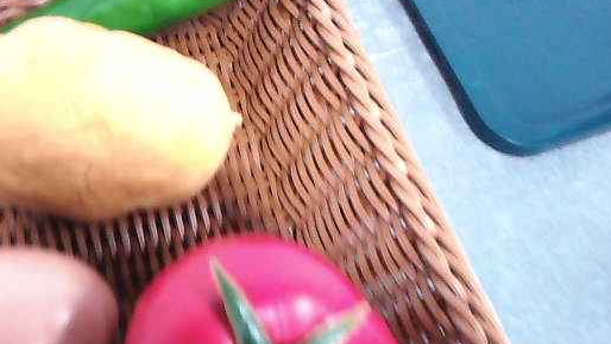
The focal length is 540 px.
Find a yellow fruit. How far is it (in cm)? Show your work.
Pixel: (75, 119)
Opposite edges: (64, 214), (107, 30)
Size in pixels = √((107 - 64)² + (214 - 30)²) = 189 px
Real size ≈ 6.2 cm
Distance from the camera = focal length × real size / size in pixels = 540 × 6.2 / 189 = 17.7 cm
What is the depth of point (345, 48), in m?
0.19
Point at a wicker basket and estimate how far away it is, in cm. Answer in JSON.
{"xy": [321, 170], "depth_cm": 19.9}
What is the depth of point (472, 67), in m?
0.26
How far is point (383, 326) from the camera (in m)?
0.15
